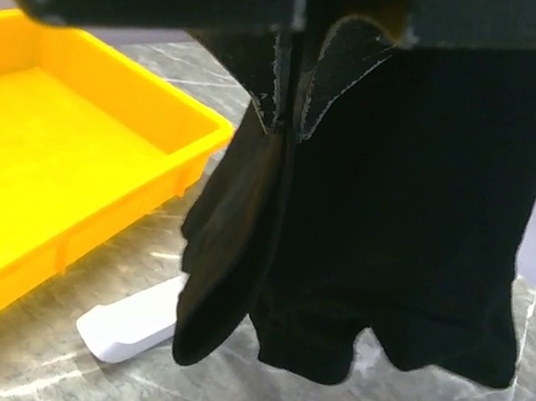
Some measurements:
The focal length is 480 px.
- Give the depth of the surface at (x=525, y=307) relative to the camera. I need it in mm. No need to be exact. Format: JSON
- {"value_mm": 476}
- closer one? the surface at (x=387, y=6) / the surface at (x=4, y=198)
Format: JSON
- {"value": "surface at (x=387, y=6)"}
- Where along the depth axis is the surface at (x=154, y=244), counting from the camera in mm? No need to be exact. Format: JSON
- {"value_mm": 368}
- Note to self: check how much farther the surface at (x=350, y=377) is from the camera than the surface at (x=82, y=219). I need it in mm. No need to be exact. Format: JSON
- {"value_mm": 58}
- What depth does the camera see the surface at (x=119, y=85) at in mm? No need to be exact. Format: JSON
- {"value_mm": 454}
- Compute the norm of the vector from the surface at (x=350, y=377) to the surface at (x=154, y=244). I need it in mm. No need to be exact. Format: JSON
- {"value_mm": 174}
